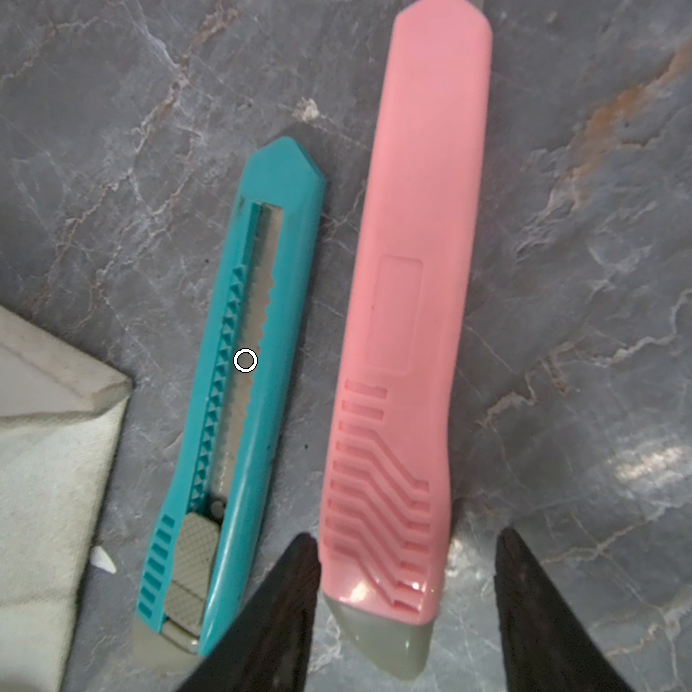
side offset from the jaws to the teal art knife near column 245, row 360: 1.8 inches left
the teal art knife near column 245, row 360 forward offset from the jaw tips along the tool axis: 1.4 inches
